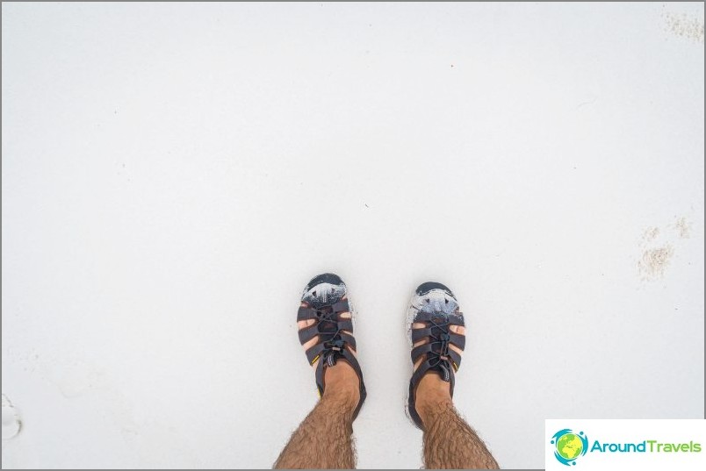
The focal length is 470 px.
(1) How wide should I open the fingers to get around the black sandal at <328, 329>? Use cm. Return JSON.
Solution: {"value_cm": 9.9}
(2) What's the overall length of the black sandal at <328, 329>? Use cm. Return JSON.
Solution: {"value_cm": 28.0}
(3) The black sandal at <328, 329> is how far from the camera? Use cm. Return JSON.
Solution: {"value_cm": 89.4}
